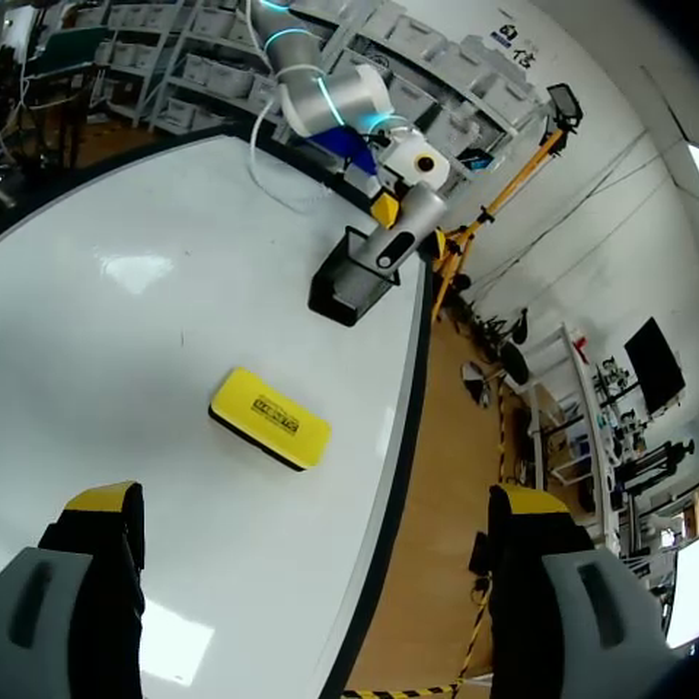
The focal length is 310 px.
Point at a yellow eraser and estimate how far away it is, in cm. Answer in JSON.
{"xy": [255, 411], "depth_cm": 26.4}
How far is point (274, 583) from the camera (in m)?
0.21
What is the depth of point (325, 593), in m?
0.22
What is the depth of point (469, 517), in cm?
135.4
